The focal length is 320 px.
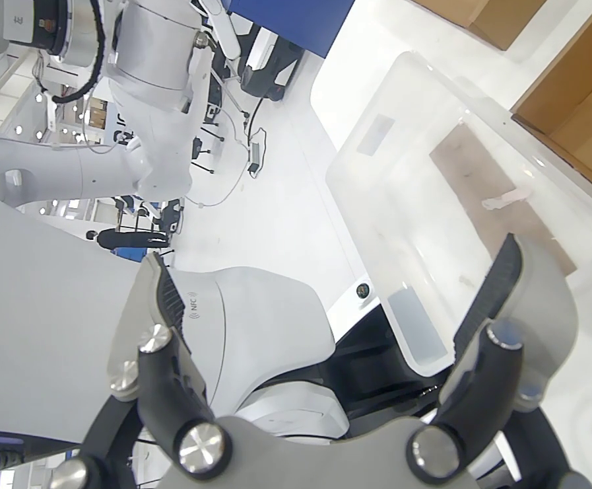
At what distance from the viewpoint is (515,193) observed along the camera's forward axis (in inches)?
12.30

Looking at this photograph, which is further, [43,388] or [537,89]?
[43,388]

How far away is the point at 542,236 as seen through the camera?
0.288 metres

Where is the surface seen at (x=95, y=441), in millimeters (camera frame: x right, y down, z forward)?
(-46, 45, 74)

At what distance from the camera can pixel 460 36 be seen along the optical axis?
38.4cm

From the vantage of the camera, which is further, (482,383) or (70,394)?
(70,394)

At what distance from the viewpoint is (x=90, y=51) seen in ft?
0.907

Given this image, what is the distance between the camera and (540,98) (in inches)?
9.76

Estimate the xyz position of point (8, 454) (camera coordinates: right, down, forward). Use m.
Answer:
(-0.263, 0.192, 0.282)

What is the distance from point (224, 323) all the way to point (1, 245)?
0.823 ft

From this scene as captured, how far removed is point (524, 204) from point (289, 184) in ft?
6.261

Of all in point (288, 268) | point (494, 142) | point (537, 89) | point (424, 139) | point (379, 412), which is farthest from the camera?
point (288, 268)

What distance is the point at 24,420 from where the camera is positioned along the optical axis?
27.4 centimetres

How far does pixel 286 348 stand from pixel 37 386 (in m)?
0.286

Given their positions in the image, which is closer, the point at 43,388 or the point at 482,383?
the point at 482,383

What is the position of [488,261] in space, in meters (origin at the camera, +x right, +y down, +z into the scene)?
(0.212, 0.018, 0.328)

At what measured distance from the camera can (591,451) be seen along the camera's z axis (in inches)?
9.23

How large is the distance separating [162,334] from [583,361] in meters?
0.333

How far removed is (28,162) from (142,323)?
51.0 centimetres

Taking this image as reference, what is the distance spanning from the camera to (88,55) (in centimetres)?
27.9

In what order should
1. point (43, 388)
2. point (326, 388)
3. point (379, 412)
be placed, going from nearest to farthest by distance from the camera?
point (43, 388) → point (326, 388) → point (379, 412)

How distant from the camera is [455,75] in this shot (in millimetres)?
387

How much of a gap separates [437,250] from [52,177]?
556 mm
